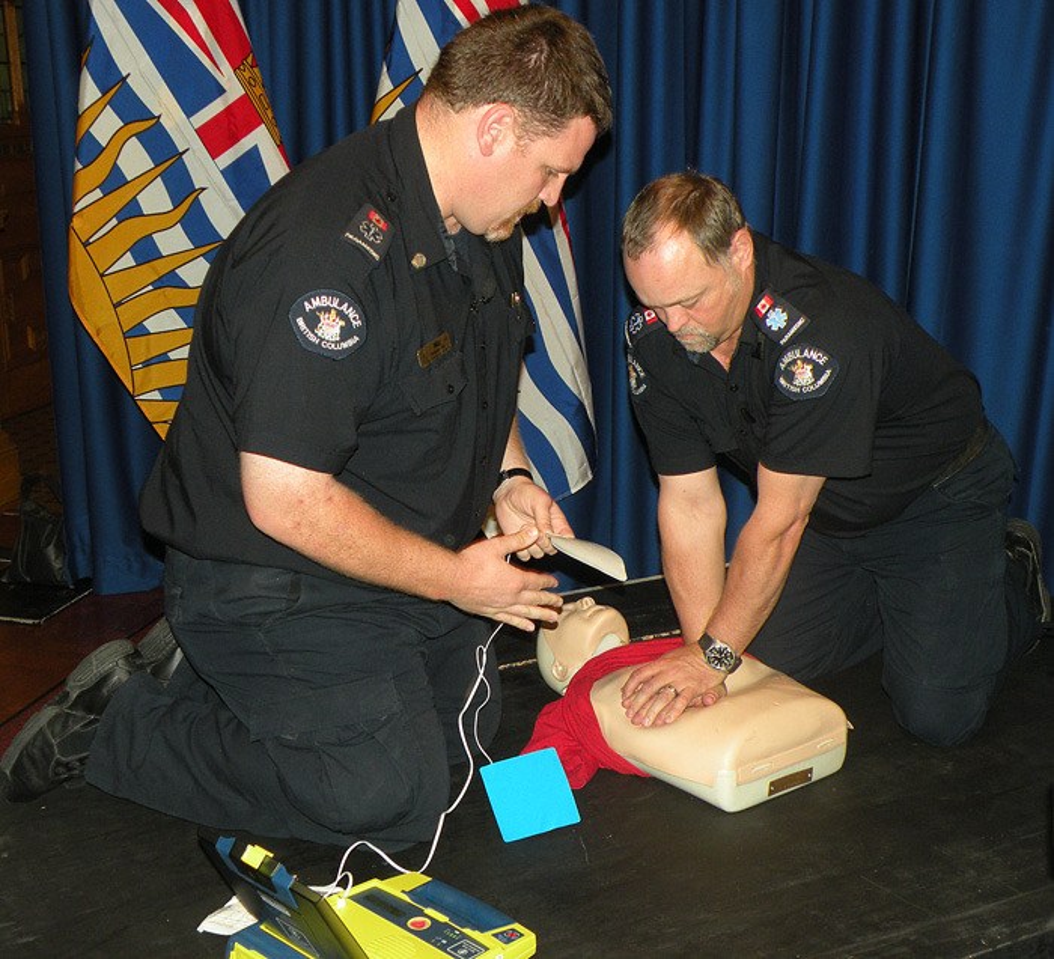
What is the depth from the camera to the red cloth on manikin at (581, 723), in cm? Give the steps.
Opposite edges: (523, 753), (680, 639)
Physical span across the line of sight: about 32.0 cm
Span in pixels = sqrt((680 - 523)^2 + (753 - 639)^2) = 194 px
Focal length: about 1330 px
Depth = focal length * physical span / span in pixels = 1330 * 32.0 / 194 = 219.4 cm
